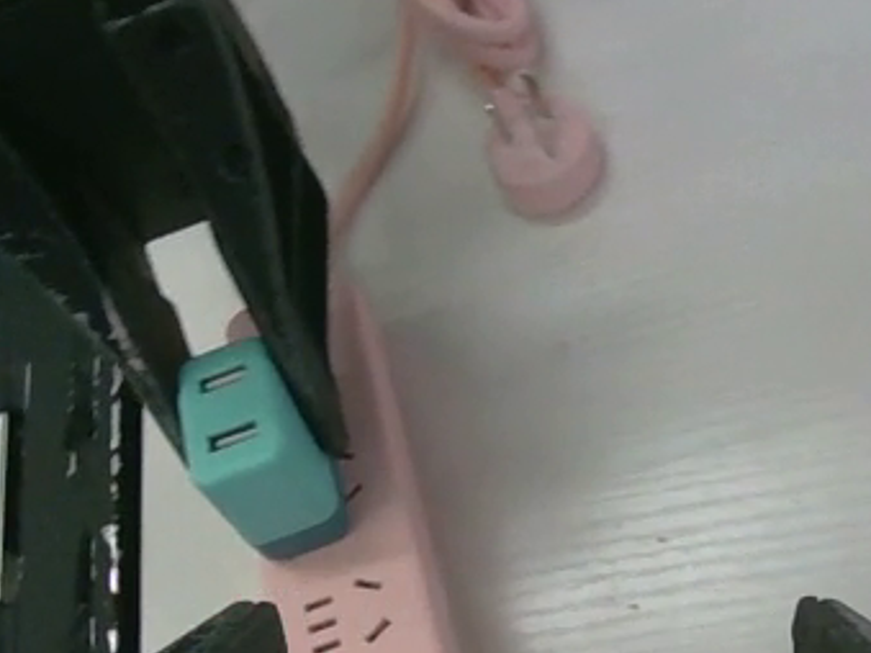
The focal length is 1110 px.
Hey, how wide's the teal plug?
~2.8 centimeters
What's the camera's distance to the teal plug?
~26.7 centimeters
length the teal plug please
~5.7 centimeters
